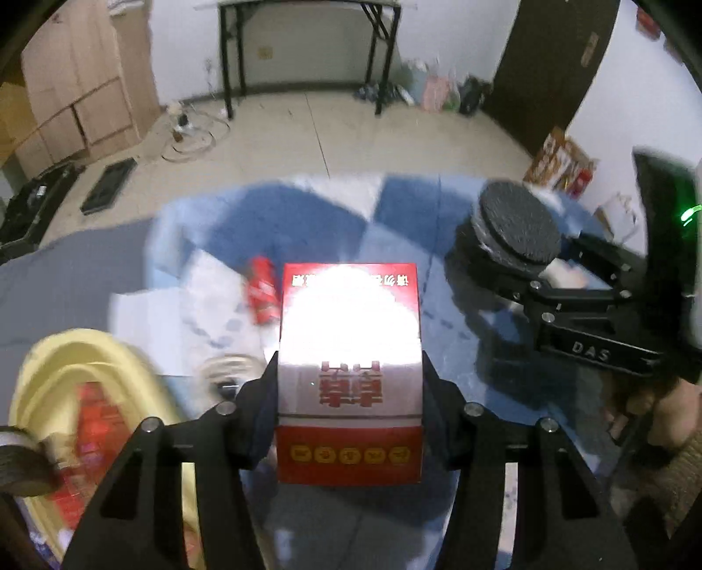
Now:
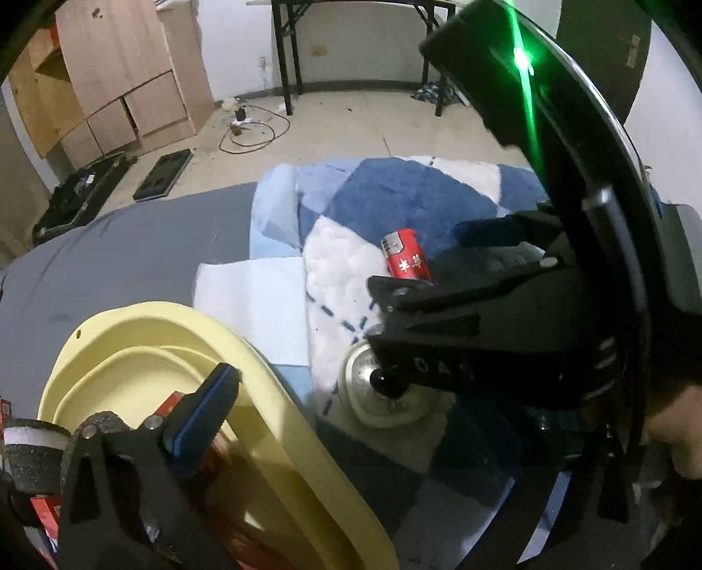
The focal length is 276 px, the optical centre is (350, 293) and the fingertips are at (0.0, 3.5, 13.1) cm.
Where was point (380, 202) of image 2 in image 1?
[248, 231]
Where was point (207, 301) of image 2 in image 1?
[118, 324]
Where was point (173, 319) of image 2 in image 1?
[92, 343]
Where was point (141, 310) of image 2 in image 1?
[71, 336]
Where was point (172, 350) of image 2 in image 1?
[95, 365]
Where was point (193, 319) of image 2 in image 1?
[105, 342]
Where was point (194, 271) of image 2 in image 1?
[107, 300]
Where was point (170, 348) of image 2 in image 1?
[94, 364]
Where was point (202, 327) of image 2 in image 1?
[110, 348]
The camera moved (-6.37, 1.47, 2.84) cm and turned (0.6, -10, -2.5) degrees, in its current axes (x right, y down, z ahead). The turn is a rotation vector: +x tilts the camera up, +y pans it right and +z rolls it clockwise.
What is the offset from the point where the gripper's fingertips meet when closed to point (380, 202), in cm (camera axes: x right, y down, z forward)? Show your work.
Match in image 1: (248, 231)
Lens distortion: too large to triangulate
Depth by eye ~ 18.9 cm
Right of the camera ~ 2.1 cm
Down from the camera ~ -6.5 cm
From the fingertips = (right, down, depth) - fingertips = (2.1, -6.5, 18.9) - (0.0, 3.5, 13.1) = (2.1, -10.0, 5.8) cm
Is that point where the fingertips would close? no
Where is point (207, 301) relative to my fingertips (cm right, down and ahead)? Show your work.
Match in image 1: (118, 324)
Lens distortion: too large to triangulate
Depth by eye ~ 16.0 cm
Right of the camera ~ -9.2 cm
Down from the camera ~ 0.5 cm
From the fingertips = (right, down, depth) - fingertips = (-9.2, 0.5, 16.0) - (0.0, 3.5, 13.1) = (-9.2, -3.0, 2.9) cm
Is that point where the fingertips would close? no
